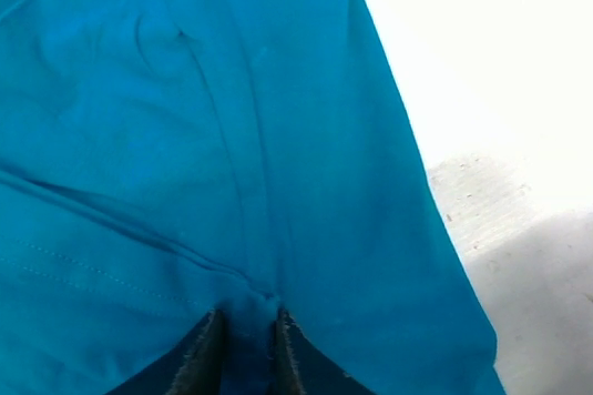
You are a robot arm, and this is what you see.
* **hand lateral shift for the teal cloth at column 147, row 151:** Left by 3.4 cm
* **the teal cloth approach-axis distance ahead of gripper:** 4.0 cm
